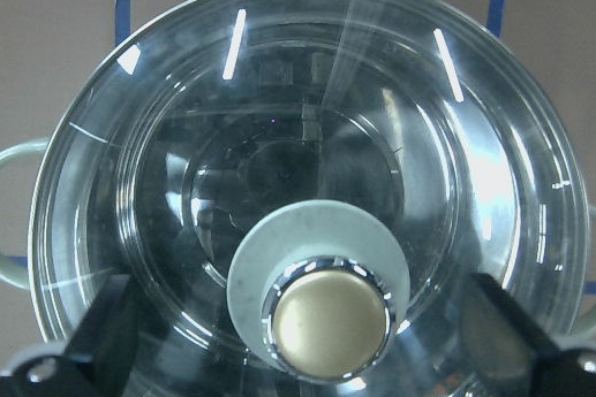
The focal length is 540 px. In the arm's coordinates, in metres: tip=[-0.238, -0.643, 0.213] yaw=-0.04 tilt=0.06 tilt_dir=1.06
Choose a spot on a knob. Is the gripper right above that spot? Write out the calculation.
Knob: at (327, 317)
Going straight down, the gripper lands at: (291, 266)
Error right in the image ~ 0.012 m
Error up in the image ~ -0.016 m
Image right, in the arm's axes = (cos(yaw), sin(yaw)) = (cos(-0.04), sin(-0.04)) = (0.999, -0.040)
Image up, in the arm's axes = (-sin(yaw), cos(yaw)) = (0.040, 0.999)
Move = error right * image right + error up * image up = 0.012 * (0.999, -0.040) + (-0.016) * (0.040, 0.999) = (0.011, -0.016) m
Goal = tip + move = (-0.238, -0.643) + (0.011, -0.016) = (-0.227, -0.659) m
Length of the move = sqrt(0.011**2 + (-0.016)**2) = 0.019 m
Lined up (within 0.02 m)? 0.019 < 0.02, so yes
